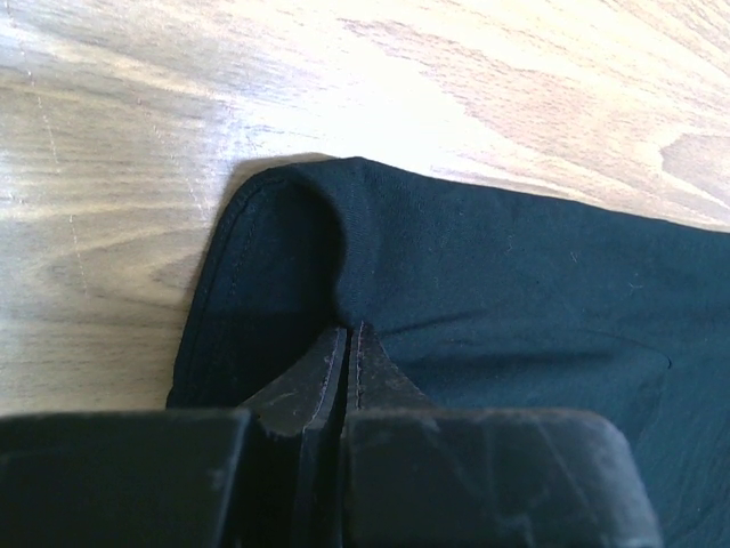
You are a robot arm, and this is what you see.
Checking: how far is the black cloth at (513, 274) from my camera right now?
A: 123 millimeters B: 79 millimeters C: 191 millimeters D: 298 millimeters
C
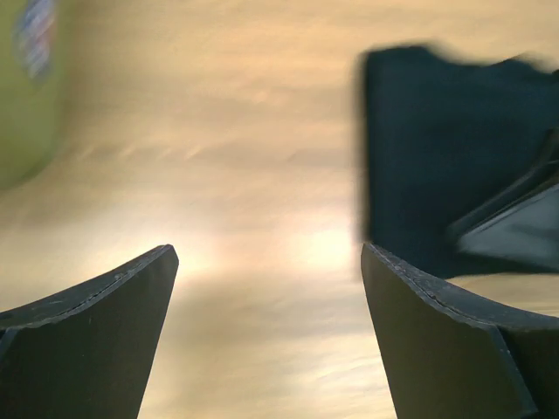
Checking: how far is the spot at (232, 364) from my camera right now?
A: 552 millimeters B: 158 millimeters C: 1032 millimeters D: 295 millimeters
D
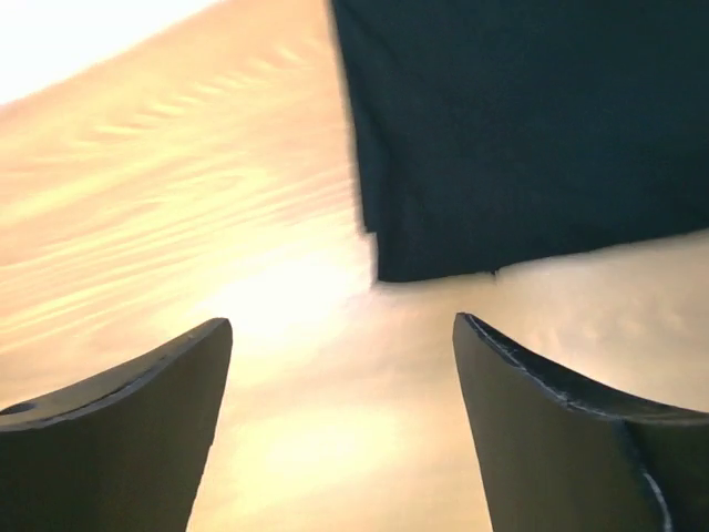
Checking: how far is the spot at (664, 106) from my camera right now?
A: 950 millimeters B: 237 millimeters C: 1902 millimeters D: 475 millimeters
B
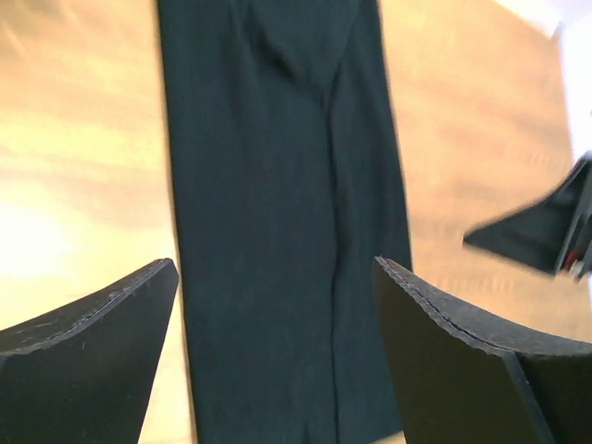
Checking: how far is the wooden table at (24, 238) from my camera right now?
A: 258 millimeters B: 144 millimeters
A
